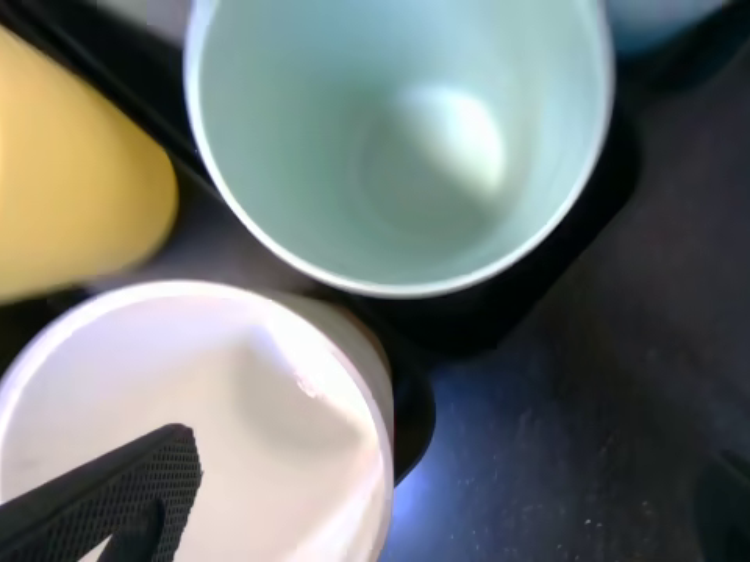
- relative position of the yellow cup at pixel x=60, y=174 wrt fingertips in gripper coords
[mm] No need to be exact.
= left 80 / up 47 / forward 32
